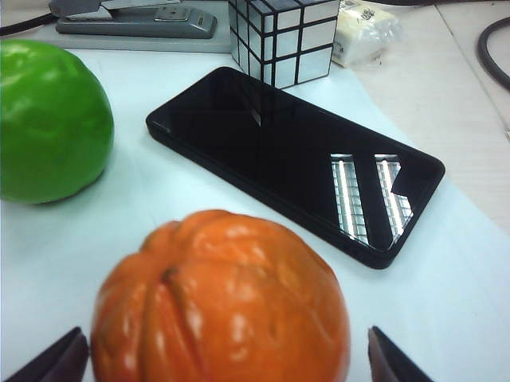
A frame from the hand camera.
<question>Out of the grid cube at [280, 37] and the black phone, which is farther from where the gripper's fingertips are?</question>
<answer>the grid cube</answer>
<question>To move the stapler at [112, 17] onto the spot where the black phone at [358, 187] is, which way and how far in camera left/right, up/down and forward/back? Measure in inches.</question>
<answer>6.9 inches to the right / 5.6 inches down / 4.4 inches back</answer>
